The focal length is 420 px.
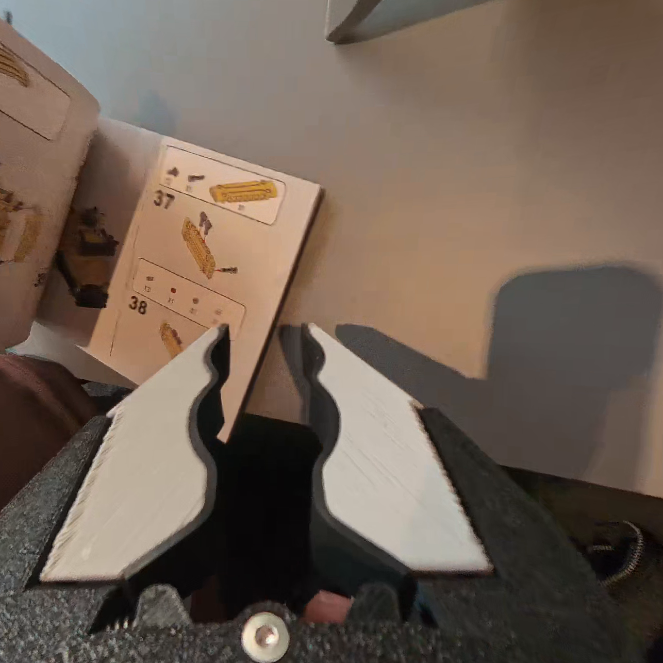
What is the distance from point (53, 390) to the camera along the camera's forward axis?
23.4cm

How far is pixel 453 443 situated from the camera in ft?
0.29

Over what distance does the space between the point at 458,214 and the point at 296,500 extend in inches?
6.89

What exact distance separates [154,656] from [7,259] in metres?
0.19

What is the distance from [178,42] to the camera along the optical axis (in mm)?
202

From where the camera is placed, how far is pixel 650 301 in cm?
15.1

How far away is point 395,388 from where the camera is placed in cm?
10.6

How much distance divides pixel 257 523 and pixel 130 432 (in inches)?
7.37

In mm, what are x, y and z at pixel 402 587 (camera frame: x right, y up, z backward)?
(10, -40, -62)

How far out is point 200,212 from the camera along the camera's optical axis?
0.651 feet

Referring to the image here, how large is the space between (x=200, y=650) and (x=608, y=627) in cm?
5.5

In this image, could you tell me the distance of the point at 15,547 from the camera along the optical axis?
5.5 cm

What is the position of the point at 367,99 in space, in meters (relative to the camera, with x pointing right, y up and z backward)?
(0.011, 0.088, -0.176)

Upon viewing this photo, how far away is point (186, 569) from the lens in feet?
0.21

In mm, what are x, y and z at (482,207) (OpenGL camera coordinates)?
(52, 43, -165)

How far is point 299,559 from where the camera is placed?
247 millimetres
